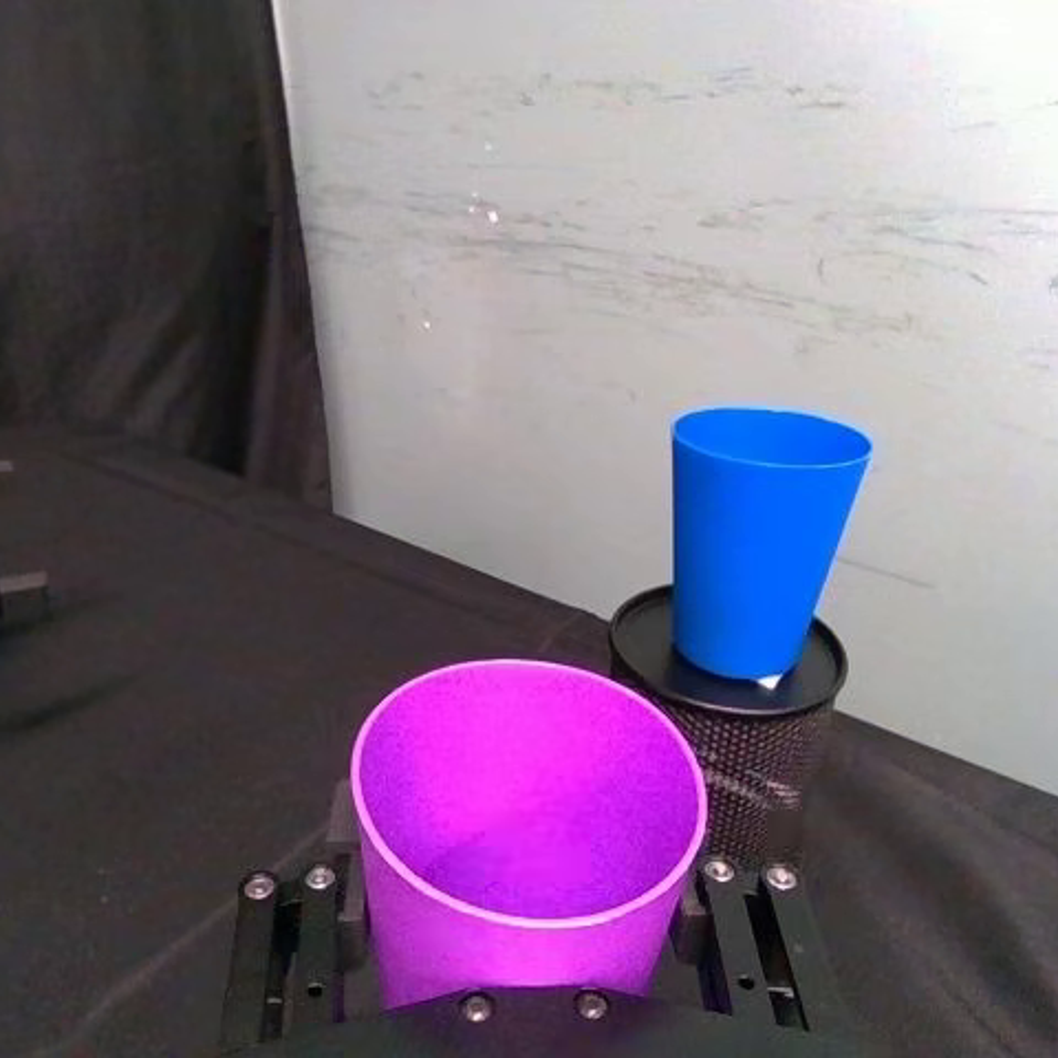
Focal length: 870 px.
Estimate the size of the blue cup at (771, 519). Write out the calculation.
Actual span ≈ 9.5 cm
Opposite edges: (771, 411), (771, 675)
Span in pixels = 675 - 411 = 264 px
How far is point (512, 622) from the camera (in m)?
0.513
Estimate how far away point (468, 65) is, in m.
0.767
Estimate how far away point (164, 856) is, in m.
0.350
